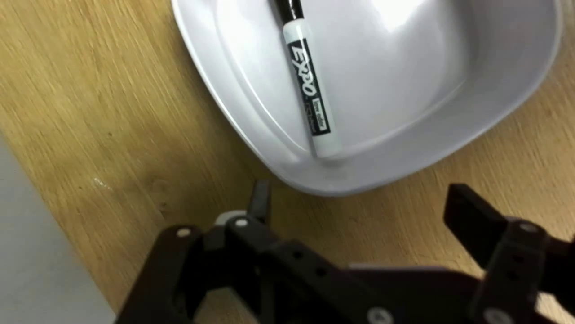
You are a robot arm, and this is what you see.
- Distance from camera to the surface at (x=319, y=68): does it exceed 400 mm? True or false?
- false
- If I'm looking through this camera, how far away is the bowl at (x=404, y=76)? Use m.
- approx. 0.232 m
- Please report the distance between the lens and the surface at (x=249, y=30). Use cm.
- approx. 23.1 cm
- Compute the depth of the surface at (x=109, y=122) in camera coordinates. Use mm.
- approx. 252 mm
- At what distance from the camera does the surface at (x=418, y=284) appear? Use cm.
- approx. 9.2 cm
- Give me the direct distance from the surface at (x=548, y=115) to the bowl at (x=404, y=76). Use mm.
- approx. 103 mm
